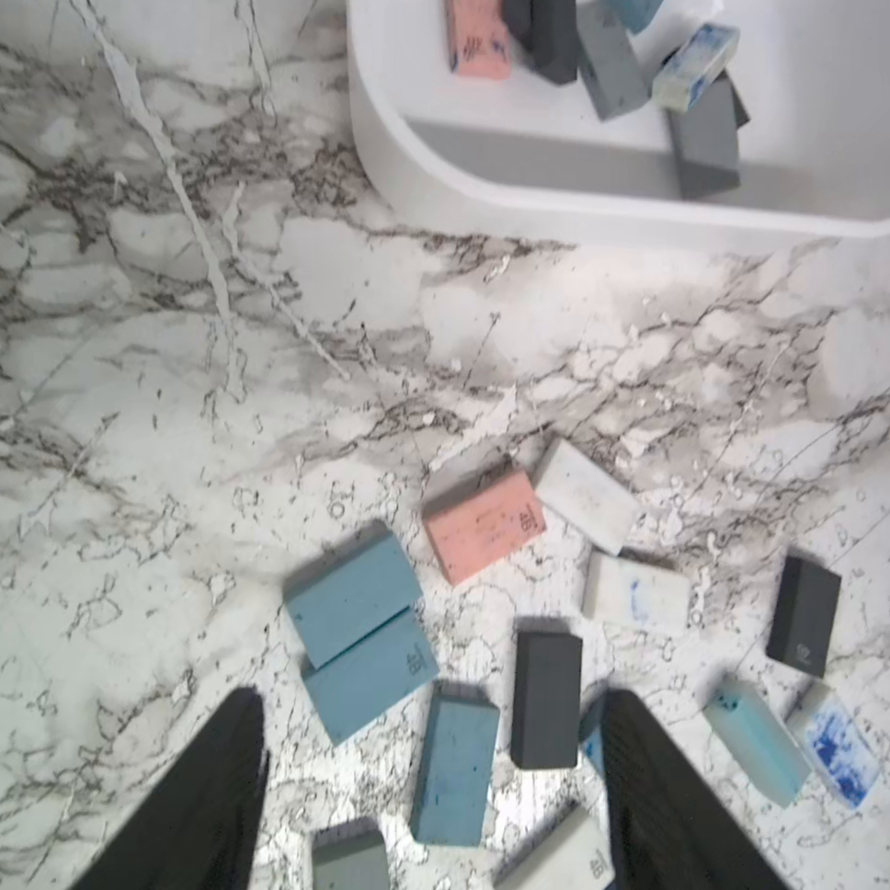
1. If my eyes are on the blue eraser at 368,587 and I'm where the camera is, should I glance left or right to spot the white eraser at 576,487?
right
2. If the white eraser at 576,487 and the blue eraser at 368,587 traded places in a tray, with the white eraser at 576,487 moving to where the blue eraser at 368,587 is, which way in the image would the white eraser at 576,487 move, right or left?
left
